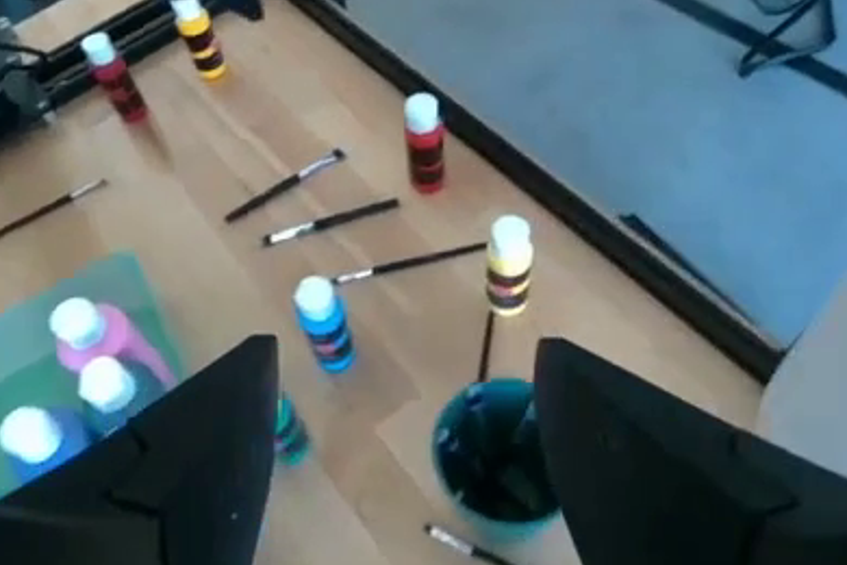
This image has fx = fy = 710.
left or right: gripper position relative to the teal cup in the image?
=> left
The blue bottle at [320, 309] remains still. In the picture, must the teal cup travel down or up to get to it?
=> up
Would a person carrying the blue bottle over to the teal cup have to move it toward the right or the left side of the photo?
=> right
